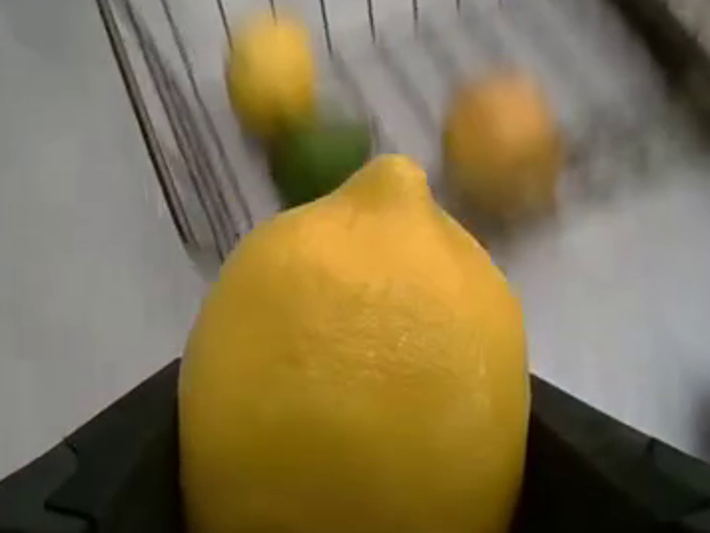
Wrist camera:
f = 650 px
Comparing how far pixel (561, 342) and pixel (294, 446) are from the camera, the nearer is pixel (294, 446).
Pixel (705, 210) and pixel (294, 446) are 0.336 metres apart.
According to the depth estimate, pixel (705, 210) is 0.352 metres from the camera.
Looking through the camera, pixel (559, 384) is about 0.311 metres away.
